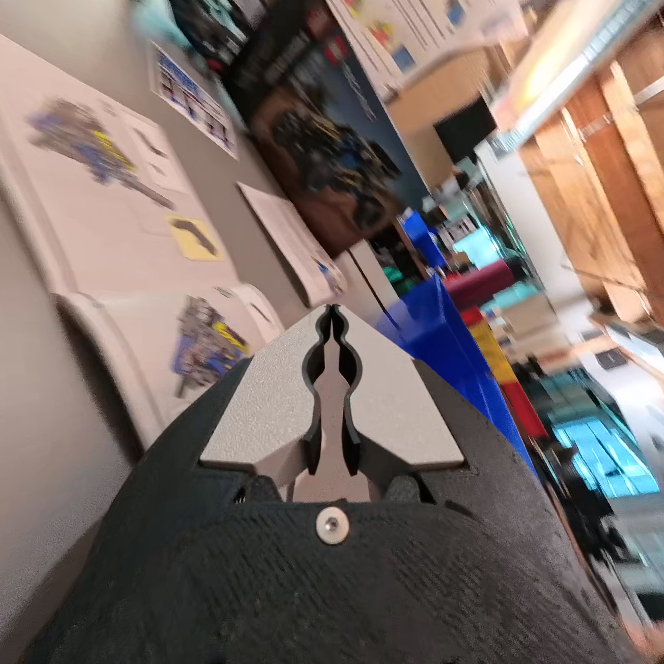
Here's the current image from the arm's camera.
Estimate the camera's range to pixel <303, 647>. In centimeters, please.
3.8 centimeters.
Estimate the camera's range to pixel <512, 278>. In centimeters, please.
45.8 centimeters.
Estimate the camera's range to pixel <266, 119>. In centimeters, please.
32.6 centimeters.
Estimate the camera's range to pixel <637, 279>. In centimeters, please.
454.0 centimeters.
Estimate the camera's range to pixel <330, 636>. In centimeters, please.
3.8 centimeters.
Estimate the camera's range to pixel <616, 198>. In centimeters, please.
406.5 centimeters.
